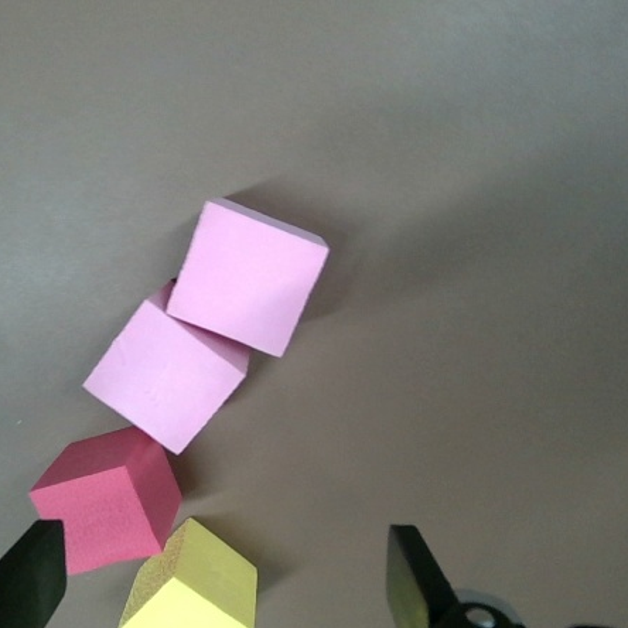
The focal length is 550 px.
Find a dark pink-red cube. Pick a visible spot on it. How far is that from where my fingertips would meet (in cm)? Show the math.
Where the fingertips would meet: pixel (227, 552), depth ~ 16.4 cm
Dark pink-red cube: pixel (105, 498), depth ~ 30.6 cm
Forward = object depth - fingertip depth = 30.6 - 16.4 = 14.2 cm
Right of the fingertips ~ -7.7 cm
Down from the fingertips ~ 2.4 cm
Distance = sqrt(forward**2 + right**2 + down**2) = sqrt(14.2**2 + (-7.7)**2 + 2.4**2) = 16.3 cm
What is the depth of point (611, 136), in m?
0.296
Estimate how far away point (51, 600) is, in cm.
14.2
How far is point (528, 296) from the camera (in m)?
0.323
